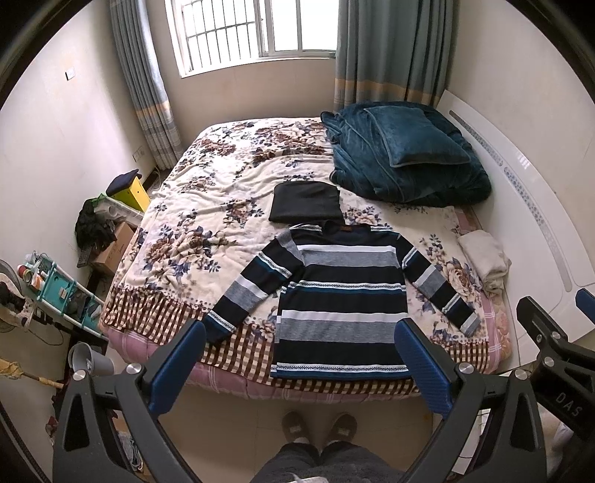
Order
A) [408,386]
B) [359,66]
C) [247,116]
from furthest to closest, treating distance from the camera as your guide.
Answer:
[247,116], [359,66], [408,386]

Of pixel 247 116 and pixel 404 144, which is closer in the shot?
pixel 404 144

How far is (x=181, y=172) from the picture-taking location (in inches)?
48.09

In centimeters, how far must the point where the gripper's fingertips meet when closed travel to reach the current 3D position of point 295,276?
66.8

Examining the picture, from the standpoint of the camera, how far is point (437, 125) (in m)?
1.02

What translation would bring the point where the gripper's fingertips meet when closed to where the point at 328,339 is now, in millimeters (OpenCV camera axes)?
(88, 237, 520)

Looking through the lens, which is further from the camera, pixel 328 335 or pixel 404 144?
pixel 404 144

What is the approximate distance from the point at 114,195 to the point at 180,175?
2.785ft

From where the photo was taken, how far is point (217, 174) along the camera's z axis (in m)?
1.16

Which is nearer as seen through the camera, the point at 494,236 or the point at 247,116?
the point at 494,236

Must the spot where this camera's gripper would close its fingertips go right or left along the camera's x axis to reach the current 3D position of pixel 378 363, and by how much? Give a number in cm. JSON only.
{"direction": "right", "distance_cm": 23.7}

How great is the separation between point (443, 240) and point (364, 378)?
670 millimetres

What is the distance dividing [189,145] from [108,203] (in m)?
1.16

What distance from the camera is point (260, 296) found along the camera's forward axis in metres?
0.76

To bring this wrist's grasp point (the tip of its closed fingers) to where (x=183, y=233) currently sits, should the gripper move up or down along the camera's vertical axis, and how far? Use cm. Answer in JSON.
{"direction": "up", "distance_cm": 11.1}

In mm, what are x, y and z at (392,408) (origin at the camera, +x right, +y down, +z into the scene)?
(535, 908, 988)

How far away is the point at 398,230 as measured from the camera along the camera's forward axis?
35.71 inches

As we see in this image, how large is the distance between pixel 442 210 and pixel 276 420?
4.615ft

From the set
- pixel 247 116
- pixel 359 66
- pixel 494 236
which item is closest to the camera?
pixel 494 236

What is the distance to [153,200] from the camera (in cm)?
110.1

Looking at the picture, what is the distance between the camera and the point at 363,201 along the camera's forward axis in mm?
1021

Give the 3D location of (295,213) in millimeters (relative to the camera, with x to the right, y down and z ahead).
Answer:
(-14, -150, 927)

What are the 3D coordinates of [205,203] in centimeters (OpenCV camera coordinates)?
(-45.5, -22.8, 102.3)

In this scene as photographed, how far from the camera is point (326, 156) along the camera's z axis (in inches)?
47.90

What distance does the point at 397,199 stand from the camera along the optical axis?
36.33 inches

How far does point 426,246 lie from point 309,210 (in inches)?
20.23

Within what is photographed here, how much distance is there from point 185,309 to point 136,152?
198.4 centimetres
